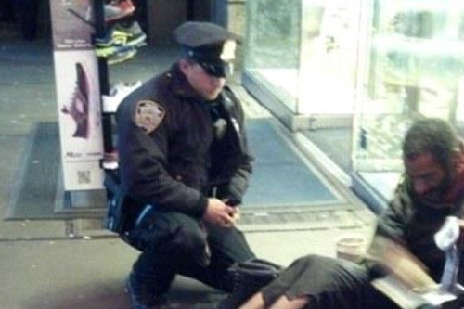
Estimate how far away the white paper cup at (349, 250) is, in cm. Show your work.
Opposite edges: (335, 249), (366, 249)
Actual span ≈ 14.5 cm
Span in the image = 366 − 335 = 31 px
Focal length ≈ 900 px
Distance from the camera = focal length × actual span ÷ span in the image = 900 × 14.5 ÷ 31 = 421.0 cm
